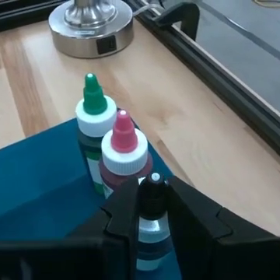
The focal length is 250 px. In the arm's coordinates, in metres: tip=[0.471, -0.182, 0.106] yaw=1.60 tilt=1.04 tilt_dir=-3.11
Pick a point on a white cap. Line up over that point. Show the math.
White cap: pixel (154, 229)
Going straight down, the gripper lands at: (151, 184)
Error right in the picture: about 0.001 m
Error up in the picture: about -0.016 m
Picture right, in the arm's axes = (cos(yaw), sin(yaw)) = (cos(1.60), sin(1.60)) = (-0.029, 1.000)
Picture up, in the arm's axes = (-sin(yaw), cos(yaw)) = (-1.000, -0.029)
Move = error right * picture right + error up * picture up = 0.001 * (-0.029, 1.000) + (-0.016) * (-1.000, -0.029) = (0.016, 0.001) m
Target = tip + move = (0.471, -0.182) + (0.016, 0.001) = (0.487, -0.181) m
Length of the move = sqrt(0.016^2 + 0.001^2) = 0.016 m
Lined up before the move (within 0.02 m)? 0.016 < 0.02, so yes
